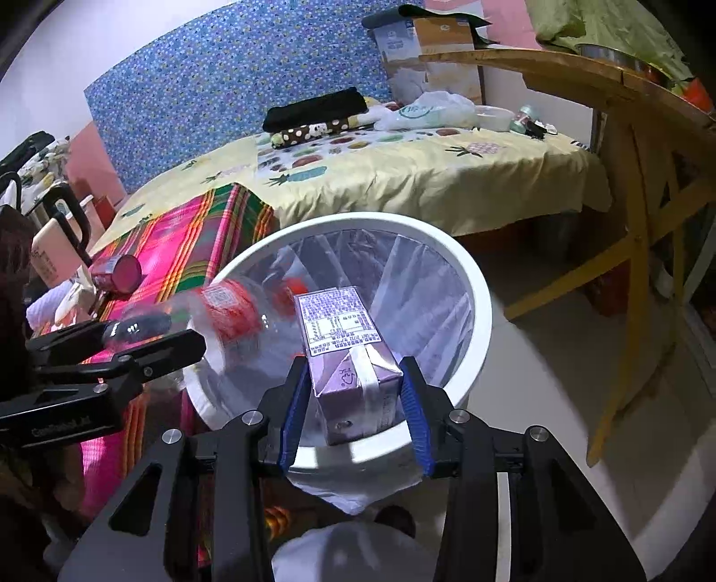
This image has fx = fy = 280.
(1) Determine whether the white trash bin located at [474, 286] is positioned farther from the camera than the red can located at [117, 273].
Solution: no
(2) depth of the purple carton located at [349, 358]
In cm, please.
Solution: 11.4 centimeters
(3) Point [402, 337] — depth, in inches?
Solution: 11.5 inches
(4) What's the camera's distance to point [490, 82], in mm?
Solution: 835 millimeters
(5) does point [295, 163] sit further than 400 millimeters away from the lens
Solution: yes
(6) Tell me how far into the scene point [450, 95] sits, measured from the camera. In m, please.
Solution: 0.765 meters
